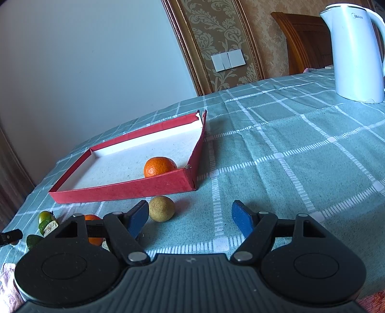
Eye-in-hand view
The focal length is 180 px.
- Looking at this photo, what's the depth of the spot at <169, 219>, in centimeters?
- Depth: 18.6 centimeters.
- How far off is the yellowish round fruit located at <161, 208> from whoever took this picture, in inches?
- It's 6.9 inches away.
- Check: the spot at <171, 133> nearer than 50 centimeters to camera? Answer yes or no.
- yes
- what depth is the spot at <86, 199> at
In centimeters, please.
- The depth is 26.1 centimeters.
